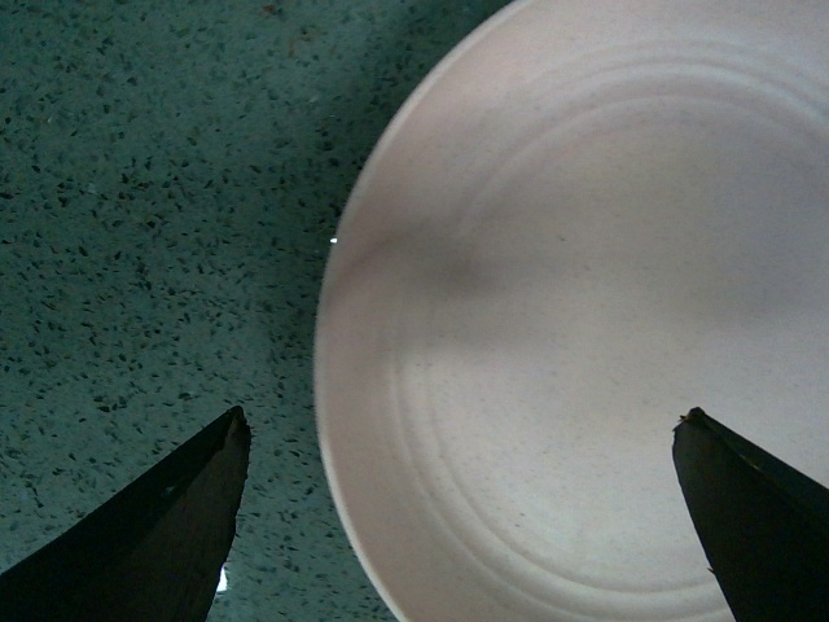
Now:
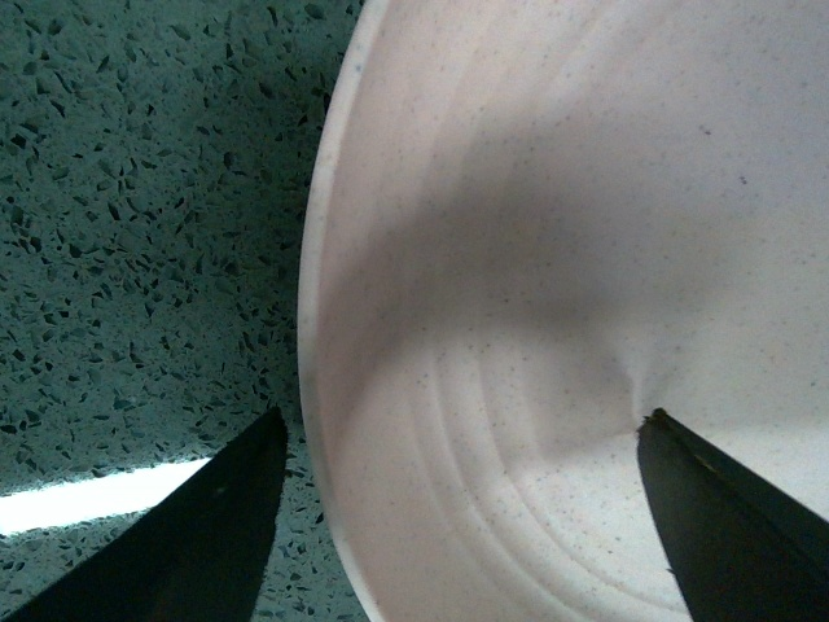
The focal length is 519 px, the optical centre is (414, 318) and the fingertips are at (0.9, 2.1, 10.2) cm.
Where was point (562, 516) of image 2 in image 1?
[481, 493]
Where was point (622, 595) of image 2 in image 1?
[527, 562]
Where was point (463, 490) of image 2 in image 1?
[411, 466]
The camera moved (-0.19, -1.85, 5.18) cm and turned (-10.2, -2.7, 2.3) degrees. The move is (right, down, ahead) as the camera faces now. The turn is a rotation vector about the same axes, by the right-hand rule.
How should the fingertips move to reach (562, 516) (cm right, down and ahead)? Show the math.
Same point in image 1: (481, 493)
Lens distortion: small
With the camera's turn undone = (481, 493) rotated by (10.2, 2.7, -2.3) degrees = (508, 393)
Parallax in y = 393 − 516 = -123 px
Pixels from centre = 393 − 318 = 75 px
Depth = (focal length × move down − pixels from centre × move ahead) / parallax = (519 × (-1.85) − 75 × 5.18) / (-123) = (-960.15 − 388.5) / (-123) = -1348.65 / (-123) = 11.0 cm
Right of the camera = (x − centre x) × depth / focal length = (562 − 414) × 11.0 / 519 = 3.1 cm
Down from the camera = (y − centre y) × depth / focal length = (516 − 318) × 11.0 / 519 = 4.2 cm
Offset = (right, down, depth) − fingertips = (3.1, 4.2, 11.0) − (0.9, 2.1, 10.2) = (2.2, 2.1, 0.8) cm
Would the fingertips close on that exact spot? no
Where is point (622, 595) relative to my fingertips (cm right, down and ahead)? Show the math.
Same point in image 1: (527, 562)
Lens distortion: small
With the camera's turn undone = (527, 562) rotated by (10.2, 2.7, -2.3) degrees = (552, 454)
Parallax in y = 454 − 595 = -141 px
Pixels from centre = 454 − 318 = 136 px
Depth = (focal length × move down − pixels from centre × move ahead) / parallax = (519 × (-1.85) − 136 × 5.18) / (-141) = (-960.15 − 704.48) / (-141) = -1664.63 / (-141) = 11.8 cm
Right of the camera = (x − centre x) × depth / focal length = (622 − 414) × 11.8 / 519 = 4.7 cm
Down from the camera = (y − centre y) × depth / focal length = (595 − 318) × 11.8 / 519 = 6.3 cm
Offset = (right, down, depth) − fingertips = (4.7, 6.3, 11.8) − (0.9, 2.1, 10.2) = (3.8, 4.2, 1.6) cm
Would the fingertips close on that exact spot? no
